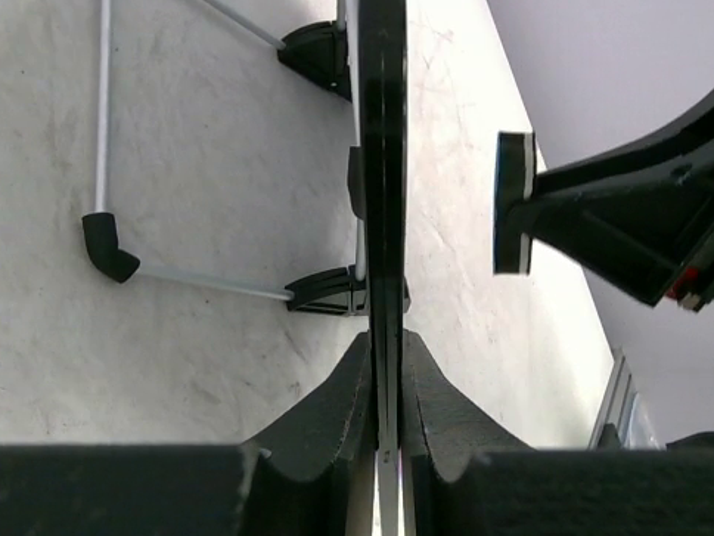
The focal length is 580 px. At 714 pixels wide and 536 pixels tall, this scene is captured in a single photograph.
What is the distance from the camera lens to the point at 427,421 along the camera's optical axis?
0.285ft

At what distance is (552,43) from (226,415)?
730 mm

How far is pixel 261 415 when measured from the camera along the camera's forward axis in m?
0.250

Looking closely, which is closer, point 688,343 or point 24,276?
point 24,276

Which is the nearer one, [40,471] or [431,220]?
[40,471]

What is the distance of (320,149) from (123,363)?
7.15 inches

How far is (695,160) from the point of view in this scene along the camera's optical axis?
23.6 centimetres

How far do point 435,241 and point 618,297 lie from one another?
1.633ft

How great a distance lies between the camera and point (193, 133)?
0.873 feet

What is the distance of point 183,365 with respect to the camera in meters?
0.226

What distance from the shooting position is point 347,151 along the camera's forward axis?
0.367 meters

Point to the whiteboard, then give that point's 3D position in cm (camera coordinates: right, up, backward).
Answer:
[384, 121], at (0.3, 1.7, -6.9)

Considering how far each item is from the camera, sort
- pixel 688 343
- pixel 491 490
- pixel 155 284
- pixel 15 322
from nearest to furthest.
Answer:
pixel 491 490 < pixel 15 322 < pixel 155 284 < pixel 688 343

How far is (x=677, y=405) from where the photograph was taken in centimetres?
80.5

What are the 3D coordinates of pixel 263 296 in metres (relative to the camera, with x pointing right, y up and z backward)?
(-0.043, -0.013, -0.271)

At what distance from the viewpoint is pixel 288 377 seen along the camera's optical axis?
0.269 meters

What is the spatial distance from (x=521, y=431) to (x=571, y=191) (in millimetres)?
257

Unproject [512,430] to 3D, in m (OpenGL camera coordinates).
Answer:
(0.123, -0.129, -0.449)
